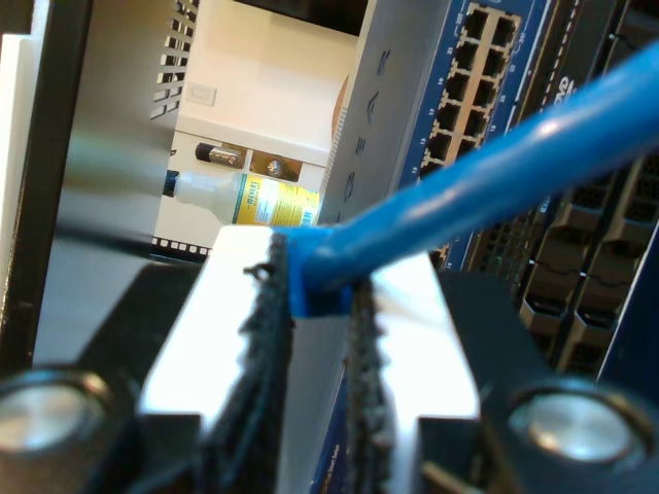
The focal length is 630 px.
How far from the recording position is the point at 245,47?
2.934 m

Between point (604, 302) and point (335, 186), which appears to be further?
point (335, 186)

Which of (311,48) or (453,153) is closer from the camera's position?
(453,153)

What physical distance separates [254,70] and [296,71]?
194 millimetres

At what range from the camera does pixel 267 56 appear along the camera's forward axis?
2952mm

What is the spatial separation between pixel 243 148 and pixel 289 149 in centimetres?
22.7

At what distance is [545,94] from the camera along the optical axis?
296 mm

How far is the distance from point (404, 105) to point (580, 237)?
110 mm

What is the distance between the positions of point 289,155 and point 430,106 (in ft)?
9.336

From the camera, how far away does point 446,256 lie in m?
0.316

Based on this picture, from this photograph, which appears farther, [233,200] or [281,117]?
[281,117]

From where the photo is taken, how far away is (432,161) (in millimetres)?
304

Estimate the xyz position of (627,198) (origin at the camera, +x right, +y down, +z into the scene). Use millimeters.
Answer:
(139, -22, 303)

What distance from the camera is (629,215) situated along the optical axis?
1.003 feet

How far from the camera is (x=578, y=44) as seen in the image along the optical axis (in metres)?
0.291

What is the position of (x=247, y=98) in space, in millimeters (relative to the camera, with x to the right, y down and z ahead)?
(-428, -702, 3009)

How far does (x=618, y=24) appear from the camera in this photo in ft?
0.949

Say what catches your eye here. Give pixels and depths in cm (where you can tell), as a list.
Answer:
- yellow-labelled bottle (247, 197): 78.6 cm
- blue network switch (485, 73): 29.5 cm
- cable (494, 171)
